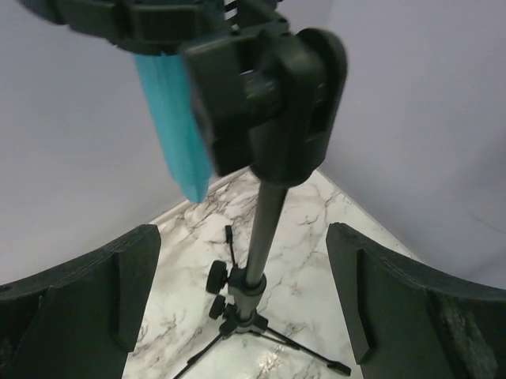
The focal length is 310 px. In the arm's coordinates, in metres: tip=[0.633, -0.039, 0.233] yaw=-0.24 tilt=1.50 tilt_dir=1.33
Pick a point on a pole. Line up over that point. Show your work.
Pole: pixel (265, 238)
Where the gripper would land: (242, 232)
Error right in the picture ≈ 0.010 m
Error up in the picture ≈ -0.010 m
Picture right, in the arm's axes = (cos(yaw), sin(yaw)) = (cos(-0.24), sin(-0.24)) = (0.971, -0.238)
Picture up, in the arm's axes = (-sin(yaw), cos(yaw)) = (0.238, 0.971)
Move = error right × picture right + error up × picture up = 0.010 × (0.971, -0.238) + (-0.010) × (0.238, 0.971) = (0.007, -0.012) m
Target = tip + move = (0.633, -0.039) + (0.007, -0.012) = (0.640, -0.051) m
Length of the move = √(0.007² + (-0.012)²) = 0.014 m
Lined up before the move (within 0.02 m)? 0.014 < 0.02, so yes
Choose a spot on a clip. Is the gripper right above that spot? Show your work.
Clip: pixel (269, 88)
Where the gripper would land: (242, 232)
Error right in the picture ≈ 0.003 m
Error up in the picture ≈ -0.018 m (measured in the arm's xy plane; from this camera angle, the point appears above the landing spot)
Picture right, in the arm's axes = (cos(yaw), sin(yaw)) = (cos(-0.24), sin(-0.24)) = (0.971, -0.238)
Picture up, in the arm's axes = (-sin(yaw), cos(yaw)) = (0.238, 0.971)
Move = error right × picture right + error up × picture up = 0.003 × (0.971, -0.238) + (-0.018) × (0.238, 0.971) = (-0.001, -0.018) m
Target = tip + move = (0.633, -0.039) + (-0.001, -0.018) = (0.632, -0.057) m
Length of the move = √((-0.001)² + (-0.018)²) = 0.018 m
Lined up (within 0.02 m)? 0.018 < 0.02, so yes
